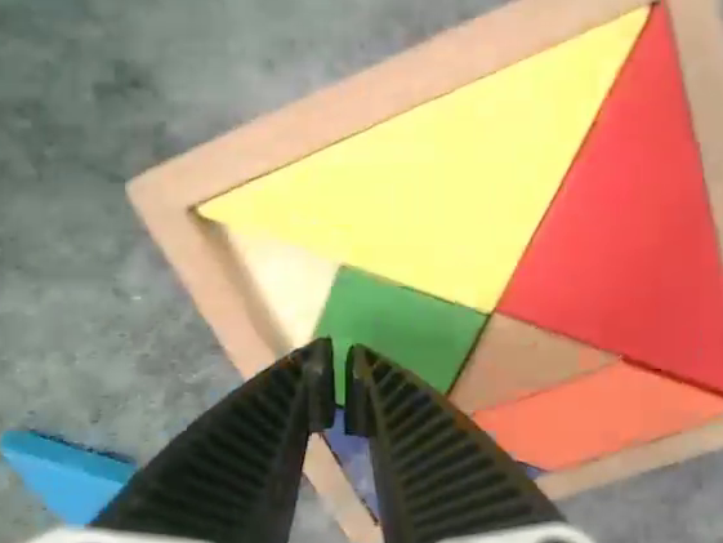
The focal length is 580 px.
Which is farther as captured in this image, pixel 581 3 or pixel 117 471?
pixel 117 471

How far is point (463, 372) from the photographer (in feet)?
0.475

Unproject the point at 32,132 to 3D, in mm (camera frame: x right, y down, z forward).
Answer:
(-71, -30, 128)

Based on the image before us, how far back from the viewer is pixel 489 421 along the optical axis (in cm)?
15.1

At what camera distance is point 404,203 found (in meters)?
0.125

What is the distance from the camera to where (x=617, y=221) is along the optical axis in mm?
128

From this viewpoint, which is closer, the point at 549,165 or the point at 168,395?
the point at 549,165

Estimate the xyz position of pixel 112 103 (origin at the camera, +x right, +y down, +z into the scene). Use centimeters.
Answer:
(-5.3, -3.6, 12.5)

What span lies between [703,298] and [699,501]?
0.080 meters

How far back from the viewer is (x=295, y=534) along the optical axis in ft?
0.595

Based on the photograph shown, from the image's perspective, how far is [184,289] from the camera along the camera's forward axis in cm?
14.5

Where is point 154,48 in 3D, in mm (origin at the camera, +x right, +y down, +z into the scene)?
(-43, -46, 121)

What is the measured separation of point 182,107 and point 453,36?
0.059 m

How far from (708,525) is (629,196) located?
4.86 inches

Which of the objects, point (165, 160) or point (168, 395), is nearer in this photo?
point (165, 160)

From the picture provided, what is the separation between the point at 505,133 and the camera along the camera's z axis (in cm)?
11.9

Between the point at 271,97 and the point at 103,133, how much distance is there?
0.038 meters

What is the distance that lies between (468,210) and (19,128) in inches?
3.89

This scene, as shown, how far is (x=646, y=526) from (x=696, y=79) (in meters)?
0.137

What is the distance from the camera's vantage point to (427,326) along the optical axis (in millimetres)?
139

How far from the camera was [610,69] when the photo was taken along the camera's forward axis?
0.376 feet
